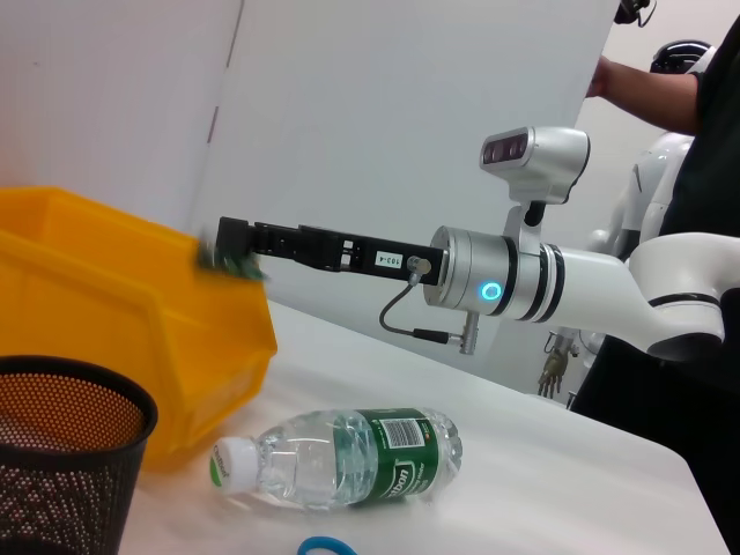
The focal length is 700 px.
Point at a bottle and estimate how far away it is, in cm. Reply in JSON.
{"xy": [347, 457], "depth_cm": 44.0}
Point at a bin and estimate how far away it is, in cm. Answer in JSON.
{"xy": [128, 324], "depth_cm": 40.9}
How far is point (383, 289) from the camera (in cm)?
85.6
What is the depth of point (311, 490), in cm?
43.3
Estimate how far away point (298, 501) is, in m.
0.44
